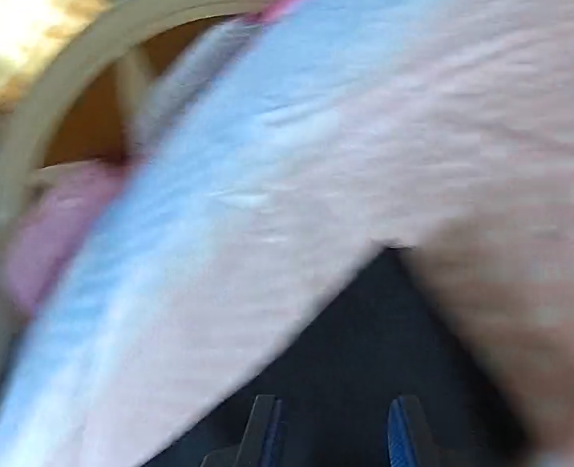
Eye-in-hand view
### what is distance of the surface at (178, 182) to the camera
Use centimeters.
Close to 89.9 centimeters.

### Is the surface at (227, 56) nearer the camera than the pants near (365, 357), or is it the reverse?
The pants near (365, 357) is nearer the lens.

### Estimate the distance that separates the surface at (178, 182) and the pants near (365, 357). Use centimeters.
Somewhere around 74.5 centimeters.

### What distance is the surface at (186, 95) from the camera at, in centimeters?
Depth: 155.8 centimeters.

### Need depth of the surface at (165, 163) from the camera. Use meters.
Close to 1.197 meters.

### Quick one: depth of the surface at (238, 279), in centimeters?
40.4 centimeters, roughly.

